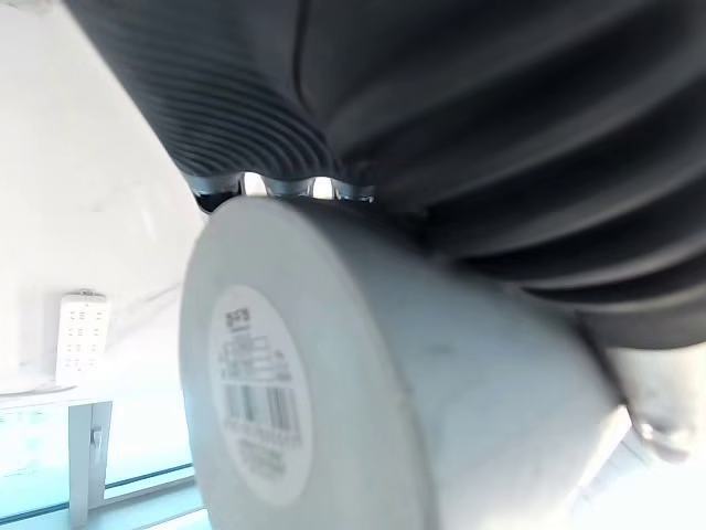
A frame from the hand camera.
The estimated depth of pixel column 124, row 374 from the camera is 76.5 centimeters.
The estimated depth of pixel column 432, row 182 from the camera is 6.1 centimeters.
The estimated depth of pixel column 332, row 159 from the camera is 7.2 centimeters.
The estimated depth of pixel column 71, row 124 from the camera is 42.5 centimeters.
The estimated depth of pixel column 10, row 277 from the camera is 51.5 centimeters.
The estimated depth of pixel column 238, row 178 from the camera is 8.9 centimeters.
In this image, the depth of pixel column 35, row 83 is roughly 38.3 centimeters.
